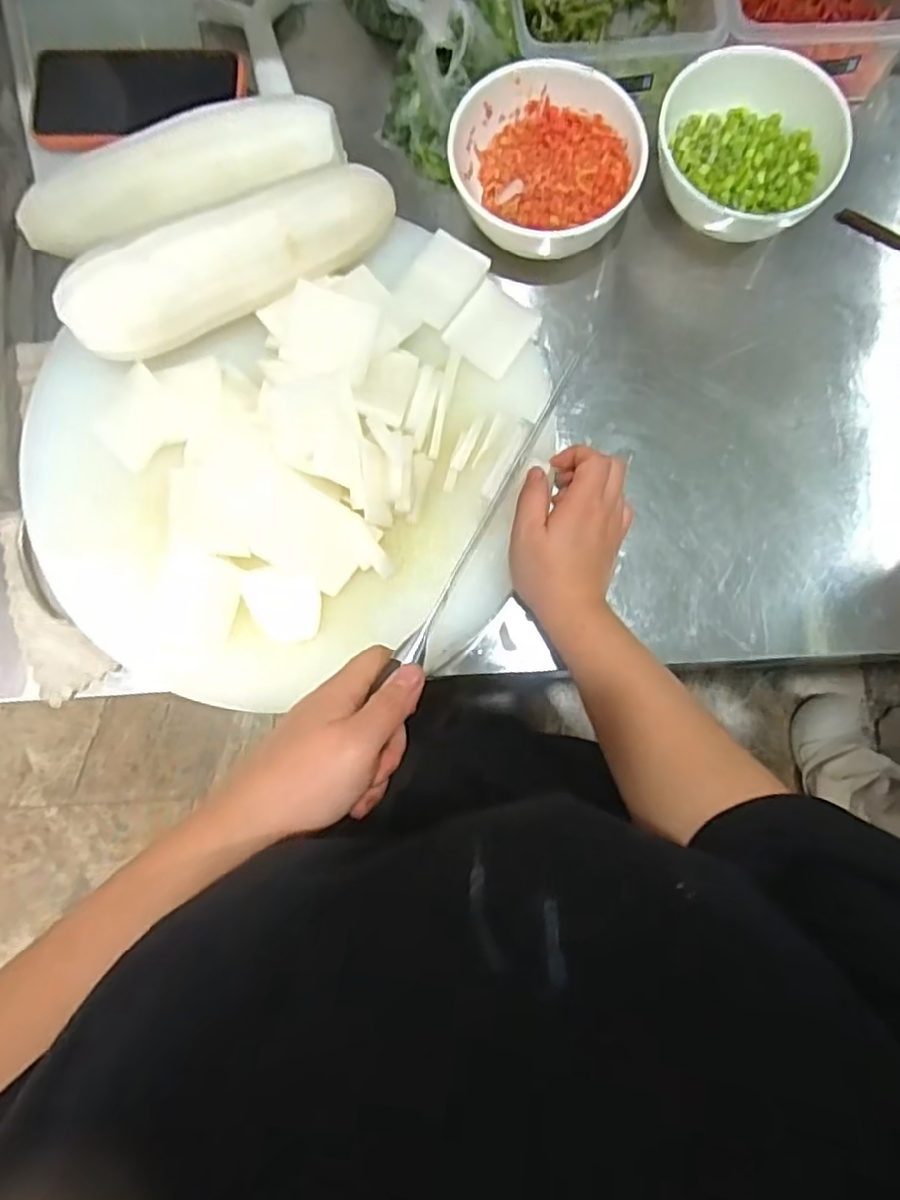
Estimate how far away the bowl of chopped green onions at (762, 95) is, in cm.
50.0
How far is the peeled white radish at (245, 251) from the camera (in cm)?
45.1
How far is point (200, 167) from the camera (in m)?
0.479
